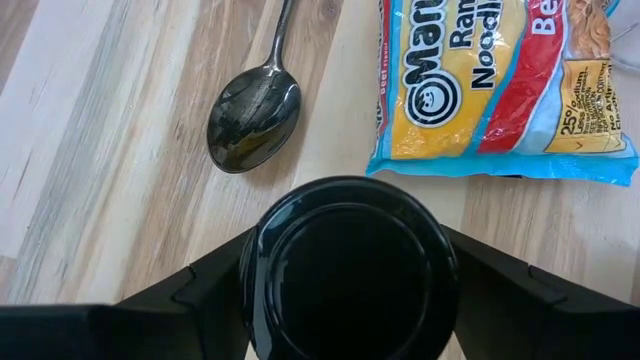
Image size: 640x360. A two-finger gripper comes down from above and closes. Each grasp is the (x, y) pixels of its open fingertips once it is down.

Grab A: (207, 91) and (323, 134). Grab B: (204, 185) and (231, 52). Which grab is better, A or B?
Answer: A

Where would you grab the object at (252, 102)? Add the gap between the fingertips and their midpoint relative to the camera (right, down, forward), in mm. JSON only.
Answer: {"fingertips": [[204, 109], [317, 138]], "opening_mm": 62, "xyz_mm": [-32, -31, 168]}

